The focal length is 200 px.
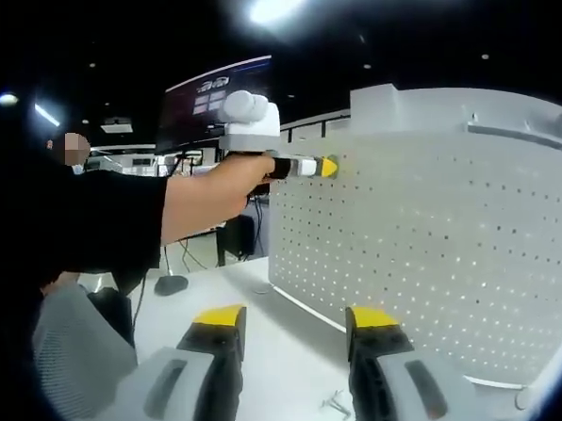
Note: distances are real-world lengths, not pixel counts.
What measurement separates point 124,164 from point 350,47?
19.225 feet

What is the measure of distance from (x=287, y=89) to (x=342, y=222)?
357.3 centimetres

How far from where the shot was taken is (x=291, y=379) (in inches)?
8.78

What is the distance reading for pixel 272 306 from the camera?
431 millimetres

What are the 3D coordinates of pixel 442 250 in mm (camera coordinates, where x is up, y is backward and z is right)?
(-54, -198, 215)

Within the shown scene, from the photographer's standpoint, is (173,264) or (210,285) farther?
(173,264)

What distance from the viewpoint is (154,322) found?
1.017ft

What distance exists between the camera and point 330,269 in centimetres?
35.9

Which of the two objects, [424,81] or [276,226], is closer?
[276,226]

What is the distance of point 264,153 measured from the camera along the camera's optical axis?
0.235 metres

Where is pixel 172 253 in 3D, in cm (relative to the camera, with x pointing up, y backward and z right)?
(-62.3, -255.8, -159.8)

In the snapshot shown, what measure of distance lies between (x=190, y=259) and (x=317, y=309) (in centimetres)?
250.8

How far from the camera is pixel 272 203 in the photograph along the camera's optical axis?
488 mm

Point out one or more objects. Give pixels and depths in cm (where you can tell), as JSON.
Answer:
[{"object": "pegboard", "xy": [431, 252], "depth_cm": 21.2}, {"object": "black sleeve", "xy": [91, 219]}, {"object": "white table", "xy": [261, 336], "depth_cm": 32.5}]

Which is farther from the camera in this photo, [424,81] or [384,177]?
[424,81]

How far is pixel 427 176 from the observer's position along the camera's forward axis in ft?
0.696

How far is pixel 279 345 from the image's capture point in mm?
304

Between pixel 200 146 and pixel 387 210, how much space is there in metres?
0.710
